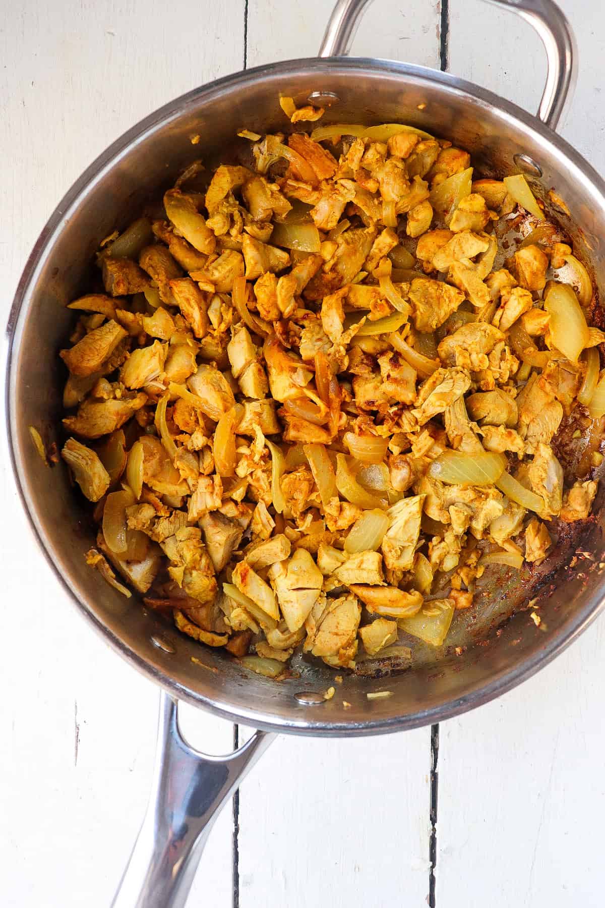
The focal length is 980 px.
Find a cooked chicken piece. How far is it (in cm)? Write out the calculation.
Pixel: (296, 586)
Edges: (293, 632), (297, 549)
Size in the image = √((297 − 293)² + (632 − 549)²) = 83 px
Real size ≈ 3.8 cm
Depth = focal length × real size / size in the image = 980 × 3.8 / 83 = 44.9 cm
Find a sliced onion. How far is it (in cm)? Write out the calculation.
Pixel: (468, 467)
Edges: (428, 468), (505, 467)
Size in the image = √((505 − 428)² + (468 − 467)²) = 77 px
Real size ≈ 3.5 cm
Depth = focal length × real size / size in the image = 980 × 3.5 / 77 = 44.5 cm
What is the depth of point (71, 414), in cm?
43.9
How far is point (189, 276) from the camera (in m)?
0.45
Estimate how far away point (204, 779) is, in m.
0.40
